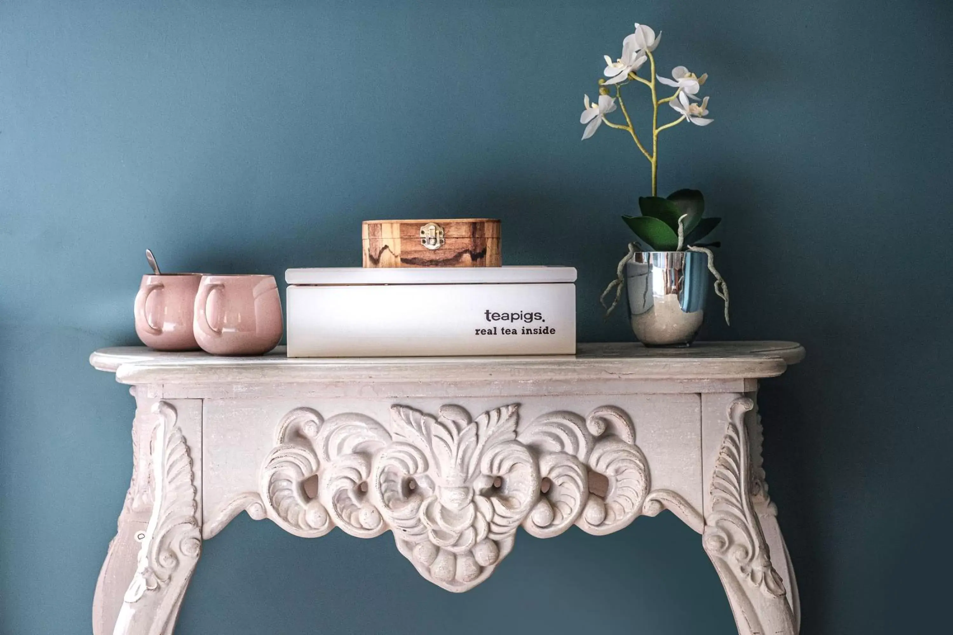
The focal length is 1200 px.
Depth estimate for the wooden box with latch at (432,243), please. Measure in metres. 1.302 metres
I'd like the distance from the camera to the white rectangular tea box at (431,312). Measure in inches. 50.2 inches
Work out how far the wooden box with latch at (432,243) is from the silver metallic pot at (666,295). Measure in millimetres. 273 millimetres
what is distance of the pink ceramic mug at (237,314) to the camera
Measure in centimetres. 129.1 centimetres
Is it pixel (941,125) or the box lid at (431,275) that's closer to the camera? the box lid at (431,275)
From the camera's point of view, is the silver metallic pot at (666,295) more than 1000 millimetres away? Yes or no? yes
